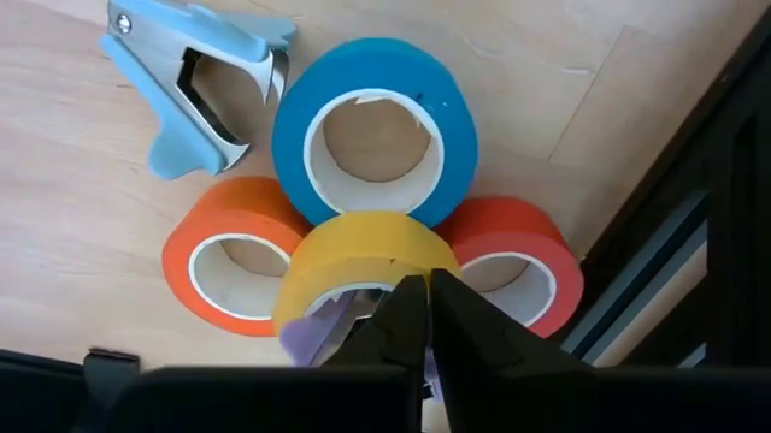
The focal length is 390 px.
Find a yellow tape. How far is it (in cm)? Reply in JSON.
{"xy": [370, 247], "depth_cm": 10.9}
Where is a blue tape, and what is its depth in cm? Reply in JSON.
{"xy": [370, 64], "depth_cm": 10.2}
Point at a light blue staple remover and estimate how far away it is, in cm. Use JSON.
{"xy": [164, 31], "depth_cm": 10.5}
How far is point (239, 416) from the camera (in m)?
0.04
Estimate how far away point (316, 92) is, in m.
0.10
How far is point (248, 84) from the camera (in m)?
0.13
